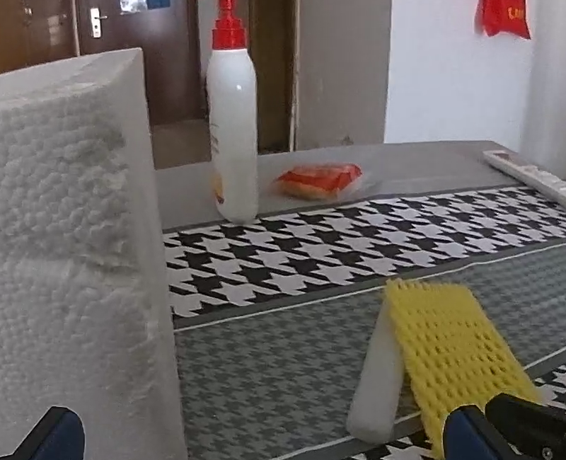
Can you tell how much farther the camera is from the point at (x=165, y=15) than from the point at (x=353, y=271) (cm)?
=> My estimate is 298.1 cm.
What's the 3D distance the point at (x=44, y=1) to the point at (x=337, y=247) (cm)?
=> About 332.5 cm apart.
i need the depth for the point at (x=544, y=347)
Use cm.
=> Somewhere near 23.8 cm.
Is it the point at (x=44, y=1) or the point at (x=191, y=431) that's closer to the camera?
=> Looks like the point at (x=191, y=431).
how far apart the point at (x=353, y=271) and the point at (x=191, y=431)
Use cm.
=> Close to 16.9 cm.
